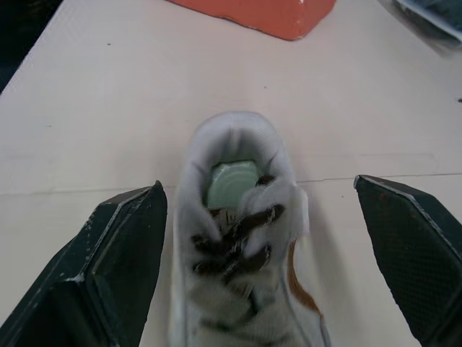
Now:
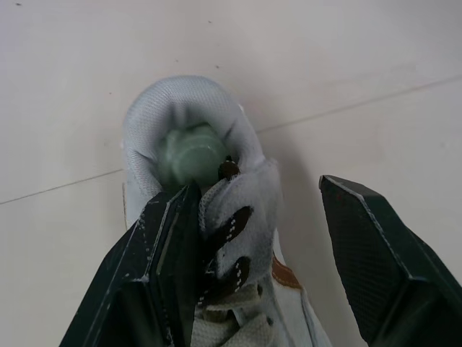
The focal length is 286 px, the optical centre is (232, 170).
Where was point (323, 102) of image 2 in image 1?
[360, 174]
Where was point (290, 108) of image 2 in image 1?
[330, 173]
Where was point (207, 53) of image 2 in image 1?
[263, 115]
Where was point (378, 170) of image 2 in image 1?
hidden
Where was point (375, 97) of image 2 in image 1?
[406, 179]
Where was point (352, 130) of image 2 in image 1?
hidden
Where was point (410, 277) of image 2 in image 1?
on the gripper
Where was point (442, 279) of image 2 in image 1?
on the gripper
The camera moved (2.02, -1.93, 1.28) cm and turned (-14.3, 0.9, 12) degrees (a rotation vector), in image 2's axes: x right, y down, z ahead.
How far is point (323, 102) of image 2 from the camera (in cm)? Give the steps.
In image 1: (360, 174)
Lens distortion: small
Without the rotation = (360, 174) rotated by (14.3, -0.9, -12) degrees = (350, 74)
Shift in y = 74 - 102 = -28 px
Pixels from centre = 74 - 170 = -96 px
Depth = (focal length * move down - pixels from centre * move ahead) / shift = (286 * (-1.93) - (-96) * 1.28) / (-28) = (-551.98 - (-122.88)) / (-28) = -429.1 / (-28) = 15.3 cm
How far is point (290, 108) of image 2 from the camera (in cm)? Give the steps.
In image 1: (330, 173)
Lens distortion: small
Without the rotation = (330, 173) rotated by (14.3, -0.9, -12) degrees = (319, 80)
Shift in x = 319 - 290 = 29 px
Pixels from centre = 319 - 232 = 87 px
Depth = (focal length * move right - pixels from centre * move ahead) / shift = (286 * 2.02 - 87 * 1.28) / 29 = (577.72 - 111.36) / 29 = 466.36 / 29 = 16.1 cm
